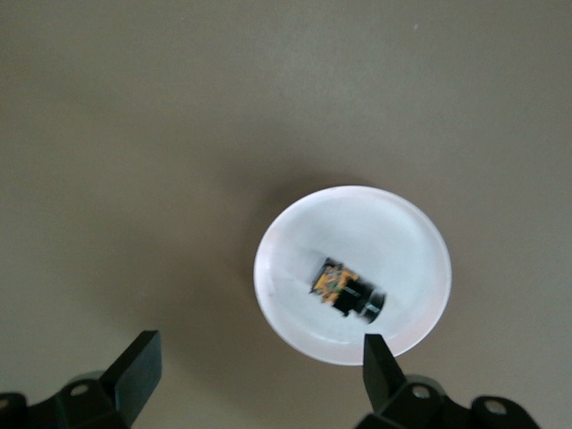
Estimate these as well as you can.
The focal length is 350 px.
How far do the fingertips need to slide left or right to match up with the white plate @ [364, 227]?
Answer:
Maybe 8.5 centimeters to the right.
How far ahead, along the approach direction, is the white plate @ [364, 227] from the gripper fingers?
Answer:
Looks like 17.1 centimeters.
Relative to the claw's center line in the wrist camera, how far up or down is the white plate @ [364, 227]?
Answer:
Go 2.9 centimeters up.
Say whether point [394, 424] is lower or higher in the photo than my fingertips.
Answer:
Point [394, 424] is lower in the photo.
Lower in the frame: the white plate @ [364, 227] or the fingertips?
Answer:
The fingertips are lower in the frame.
